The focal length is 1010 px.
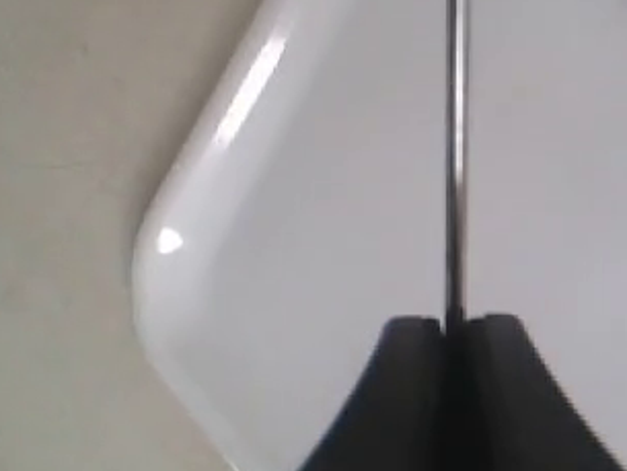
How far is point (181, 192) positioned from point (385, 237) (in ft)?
0.198

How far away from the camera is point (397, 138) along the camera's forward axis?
23.5 centimetres

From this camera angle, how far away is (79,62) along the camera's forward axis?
1.014 ft

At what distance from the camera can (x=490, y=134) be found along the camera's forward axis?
219 mm

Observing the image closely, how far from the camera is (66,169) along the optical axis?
310 mm

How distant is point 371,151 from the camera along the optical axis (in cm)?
23.9

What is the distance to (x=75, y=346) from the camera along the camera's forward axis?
0.998 ft

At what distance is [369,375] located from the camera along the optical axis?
103mm

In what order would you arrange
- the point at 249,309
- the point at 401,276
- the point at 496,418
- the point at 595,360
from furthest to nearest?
the point at 249,309
the point at 401,276
the point at 595,360
the point at 496,418

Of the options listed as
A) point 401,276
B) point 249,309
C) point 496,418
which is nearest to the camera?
point 496,418

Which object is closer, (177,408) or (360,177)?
(360,177)

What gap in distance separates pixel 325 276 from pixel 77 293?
9.0cm

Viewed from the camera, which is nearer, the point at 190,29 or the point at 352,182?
the point at 352,182

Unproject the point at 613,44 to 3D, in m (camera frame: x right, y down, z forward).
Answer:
(0.062, -0.039, 0.201)

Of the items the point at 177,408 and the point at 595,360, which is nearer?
the point at 595,360

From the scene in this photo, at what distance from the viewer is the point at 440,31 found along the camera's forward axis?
22.7cm

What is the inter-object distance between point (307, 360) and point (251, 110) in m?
0.064

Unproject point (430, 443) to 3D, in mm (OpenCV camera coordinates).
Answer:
(10, 18, 90)

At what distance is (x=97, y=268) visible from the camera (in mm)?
300

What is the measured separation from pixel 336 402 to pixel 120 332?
0.076 meters

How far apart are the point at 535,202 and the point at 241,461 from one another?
0.100 metres

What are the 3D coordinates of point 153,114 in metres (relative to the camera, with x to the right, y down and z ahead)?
(-0.044, -0.034, 0.288)

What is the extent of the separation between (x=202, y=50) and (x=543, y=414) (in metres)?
0.202
